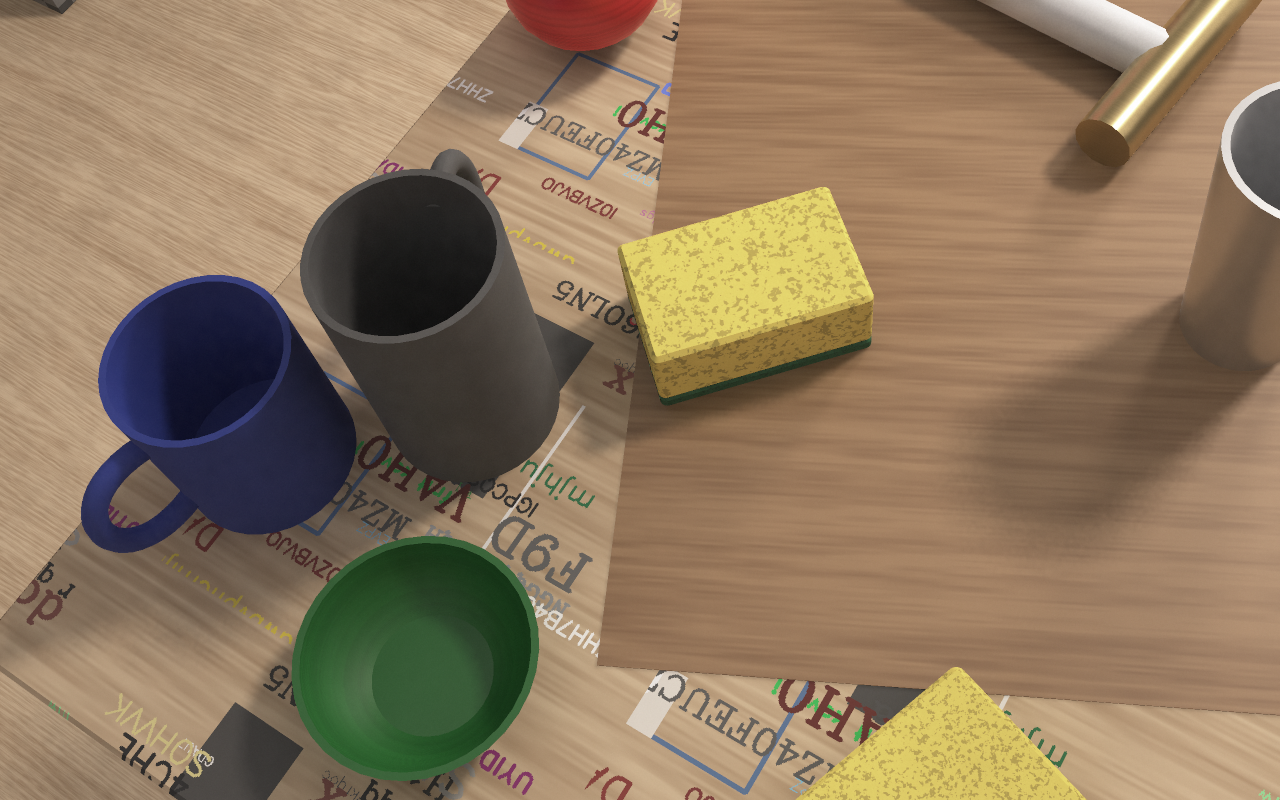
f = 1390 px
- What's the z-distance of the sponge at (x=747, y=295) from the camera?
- Somewhere near 56.1 cm.
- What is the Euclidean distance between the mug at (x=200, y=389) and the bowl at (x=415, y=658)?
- approx 15.5 cm
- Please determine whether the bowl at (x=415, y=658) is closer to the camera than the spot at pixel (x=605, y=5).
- Yep.
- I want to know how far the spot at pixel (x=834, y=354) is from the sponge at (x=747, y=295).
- About 5.1 cm, straight-line.
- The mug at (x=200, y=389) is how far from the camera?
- It's 59.5 cm away.
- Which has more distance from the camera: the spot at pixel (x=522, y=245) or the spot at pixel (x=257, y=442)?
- It's the spot at pixel (x=522, y=245).
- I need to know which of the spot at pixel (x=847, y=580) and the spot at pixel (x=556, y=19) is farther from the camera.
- That's the spot at pixel (x=556, y=19).
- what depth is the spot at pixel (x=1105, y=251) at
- Close to 59.6 cm.
